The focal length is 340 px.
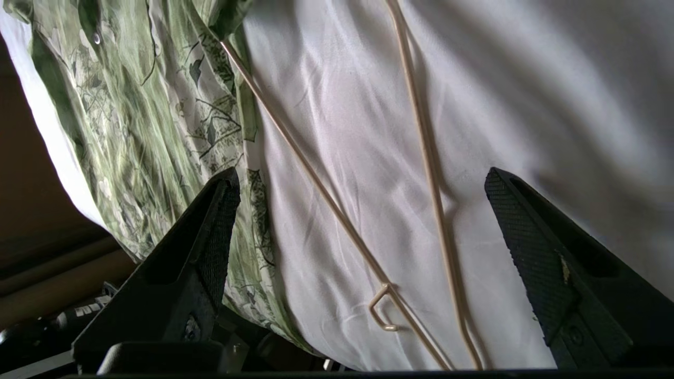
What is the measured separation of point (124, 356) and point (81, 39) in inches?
20.18

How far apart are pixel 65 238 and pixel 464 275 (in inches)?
65.00

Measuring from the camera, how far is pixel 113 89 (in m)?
0.381

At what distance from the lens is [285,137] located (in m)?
0.213

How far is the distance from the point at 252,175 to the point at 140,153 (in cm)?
22.8

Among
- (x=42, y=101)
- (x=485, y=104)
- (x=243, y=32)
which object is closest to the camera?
(x=485, y=104)

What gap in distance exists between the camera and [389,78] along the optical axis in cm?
15.3

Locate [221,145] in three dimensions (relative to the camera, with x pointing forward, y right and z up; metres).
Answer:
(0.264, -0.092, 0.036)

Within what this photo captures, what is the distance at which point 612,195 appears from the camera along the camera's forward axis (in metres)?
0.112

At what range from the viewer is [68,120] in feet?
1.745

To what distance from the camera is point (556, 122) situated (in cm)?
11.5

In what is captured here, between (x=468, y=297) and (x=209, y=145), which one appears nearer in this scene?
(x=468, y=297)

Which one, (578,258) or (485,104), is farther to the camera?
(485,104)

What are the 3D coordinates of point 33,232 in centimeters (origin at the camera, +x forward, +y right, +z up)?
(127.1, -116.0, -15.6)

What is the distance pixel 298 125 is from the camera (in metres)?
0.205

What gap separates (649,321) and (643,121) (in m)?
0.067

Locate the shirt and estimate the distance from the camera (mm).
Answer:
[142, 116], 371 mm

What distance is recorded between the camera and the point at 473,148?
137 millimetres
